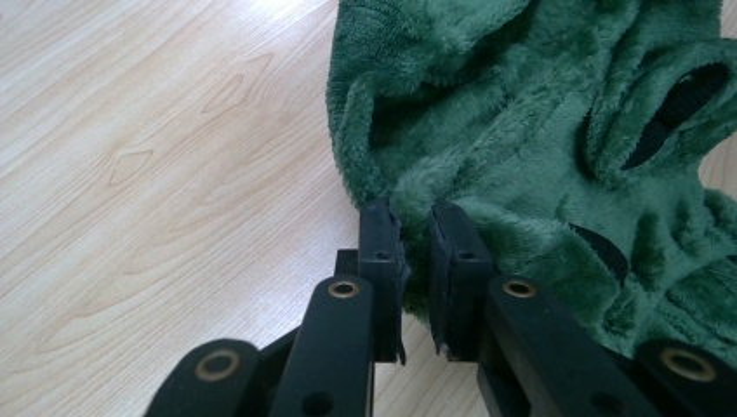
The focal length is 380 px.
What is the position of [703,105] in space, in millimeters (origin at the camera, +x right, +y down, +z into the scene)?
(102, -32, 114)

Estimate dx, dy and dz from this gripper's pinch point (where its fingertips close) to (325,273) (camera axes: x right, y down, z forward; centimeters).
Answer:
(-3.2, 2.7, 8.8)

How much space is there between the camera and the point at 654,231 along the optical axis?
0.14m

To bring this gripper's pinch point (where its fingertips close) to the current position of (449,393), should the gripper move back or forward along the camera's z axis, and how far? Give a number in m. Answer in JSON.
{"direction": "forward", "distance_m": 0.067}

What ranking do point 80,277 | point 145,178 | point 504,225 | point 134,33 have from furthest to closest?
point 134,33 → point 145,178 → point 80,277 → point 504,225

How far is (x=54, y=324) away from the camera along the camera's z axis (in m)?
0.19

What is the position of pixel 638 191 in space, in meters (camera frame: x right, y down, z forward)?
(0.097, -0.006, 0.135)

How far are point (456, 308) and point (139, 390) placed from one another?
0.18m

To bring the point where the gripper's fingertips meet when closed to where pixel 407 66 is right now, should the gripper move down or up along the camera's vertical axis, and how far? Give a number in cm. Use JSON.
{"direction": "up", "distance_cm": 4.9}

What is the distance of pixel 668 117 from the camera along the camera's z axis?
121 millimetres

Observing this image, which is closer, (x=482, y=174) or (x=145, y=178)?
(x=482, y=174)

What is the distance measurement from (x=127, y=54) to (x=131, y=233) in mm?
131

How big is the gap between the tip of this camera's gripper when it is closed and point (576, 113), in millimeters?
69

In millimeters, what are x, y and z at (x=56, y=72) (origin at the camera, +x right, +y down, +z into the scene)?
(-209, -92, 250)

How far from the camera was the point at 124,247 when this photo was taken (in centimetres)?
20.7

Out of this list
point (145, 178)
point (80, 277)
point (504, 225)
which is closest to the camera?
point (504, 225)

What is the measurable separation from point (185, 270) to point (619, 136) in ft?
0.67

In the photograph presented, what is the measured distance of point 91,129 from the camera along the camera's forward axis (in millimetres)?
234

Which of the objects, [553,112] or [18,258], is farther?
[18,258]

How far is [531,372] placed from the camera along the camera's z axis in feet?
0.17

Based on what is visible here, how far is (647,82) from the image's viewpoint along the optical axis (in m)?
0.11

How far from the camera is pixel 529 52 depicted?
12.3cm

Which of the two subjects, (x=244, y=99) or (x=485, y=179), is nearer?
(x=485, y=179)

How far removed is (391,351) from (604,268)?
2.31 inches

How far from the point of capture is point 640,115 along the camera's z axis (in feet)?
0.37

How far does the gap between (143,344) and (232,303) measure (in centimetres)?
4.8

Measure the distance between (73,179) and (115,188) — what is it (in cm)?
2.7
